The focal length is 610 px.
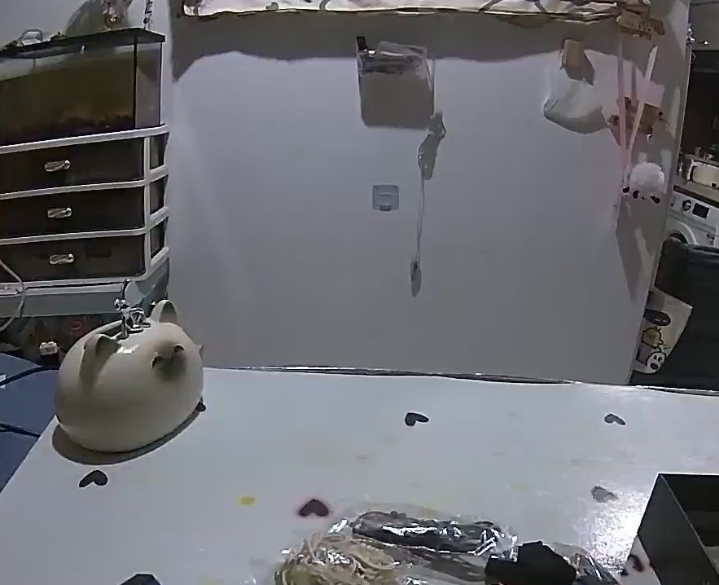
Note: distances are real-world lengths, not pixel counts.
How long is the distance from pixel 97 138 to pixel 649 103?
1.144 meters

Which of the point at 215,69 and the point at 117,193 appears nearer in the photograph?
the point at 117,193

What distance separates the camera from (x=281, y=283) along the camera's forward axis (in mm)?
1372

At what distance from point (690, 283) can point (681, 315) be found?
3.62 inches

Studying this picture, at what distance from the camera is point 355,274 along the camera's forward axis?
1371 mm

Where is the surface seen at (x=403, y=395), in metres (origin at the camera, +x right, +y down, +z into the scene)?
(0.053, 0.125, 0.730)

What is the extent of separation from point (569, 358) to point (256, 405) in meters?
0.990

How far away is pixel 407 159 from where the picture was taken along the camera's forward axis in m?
1.296

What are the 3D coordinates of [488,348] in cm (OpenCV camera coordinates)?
(30.7, 12.8, 142.3)

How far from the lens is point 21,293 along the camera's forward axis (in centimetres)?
103.8

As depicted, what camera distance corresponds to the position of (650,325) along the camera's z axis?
1485 mm

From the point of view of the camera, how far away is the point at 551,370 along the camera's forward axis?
4.745ft

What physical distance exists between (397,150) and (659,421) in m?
0.804

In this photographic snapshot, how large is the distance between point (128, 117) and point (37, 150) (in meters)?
0.184

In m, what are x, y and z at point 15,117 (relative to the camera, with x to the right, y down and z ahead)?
(-0.659, -0.381, 1.026)

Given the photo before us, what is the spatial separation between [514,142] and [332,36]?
445mm

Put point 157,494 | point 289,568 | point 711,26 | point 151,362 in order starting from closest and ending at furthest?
point 289,568, point 157,494, point 151,362, point 711,26

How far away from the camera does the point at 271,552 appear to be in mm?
454

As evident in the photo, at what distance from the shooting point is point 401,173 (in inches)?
51.40

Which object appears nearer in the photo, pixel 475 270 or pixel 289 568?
pixel 289 568

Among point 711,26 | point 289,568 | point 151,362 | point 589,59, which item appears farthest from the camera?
point 711,26

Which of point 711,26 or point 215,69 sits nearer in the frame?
point 215,69

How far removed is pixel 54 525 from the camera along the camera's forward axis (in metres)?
0.460
